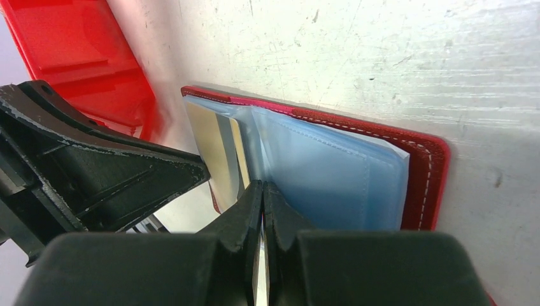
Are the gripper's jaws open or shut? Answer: The gripper's jaws are open.
I need to know: is the point at (325,172) nearer the camera than the spot at pixel (388,43) is? Answer: no
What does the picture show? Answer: A black gripper is reaching over a wallet-like item with red stitched edging and pale blue and cream parts, on a scuffed white surface with a red object in the corner.
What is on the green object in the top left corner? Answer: The object in the top left corner is red, not green, and nothing can be seen on it.
